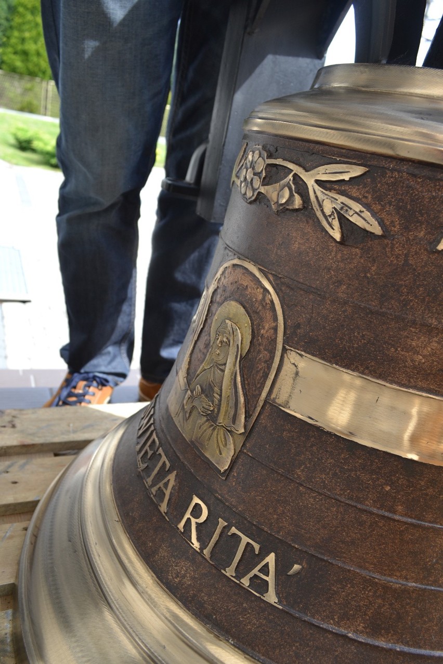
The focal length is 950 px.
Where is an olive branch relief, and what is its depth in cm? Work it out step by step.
Position in the image: (294, 199)
Edge pixels: (235, 164), (380, 222)
Apparent span = √((380 − 235)² + (222 − 164)²) = 156 px
True span ≈ 18.1 cm
Distance = focal length × true span / apparent span = 950 × 18.1 / 156 = 110.2 cm
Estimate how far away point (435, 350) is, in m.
1.09
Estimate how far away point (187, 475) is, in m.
1.24
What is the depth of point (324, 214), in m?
1.10
